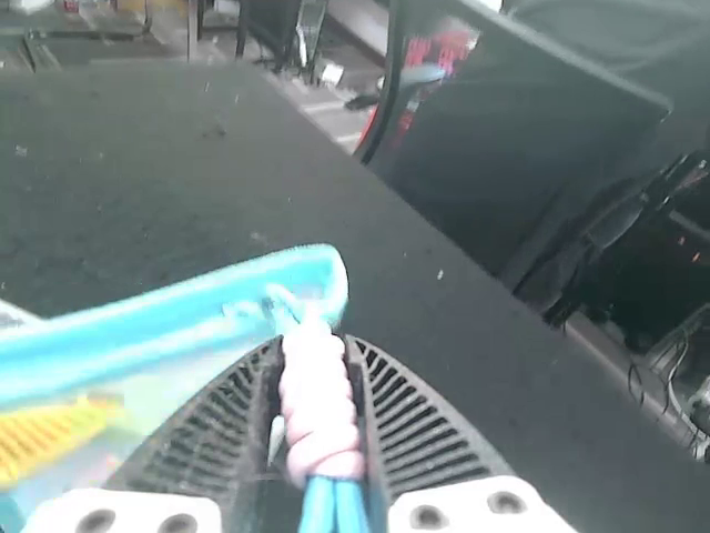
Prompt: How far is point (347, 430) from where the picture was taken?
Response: 10.8 centimeters

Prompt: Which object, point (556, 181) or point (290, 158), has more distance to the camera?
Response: point (556, 181)

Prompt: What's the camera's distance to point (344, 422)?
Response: 11.0 centimeters

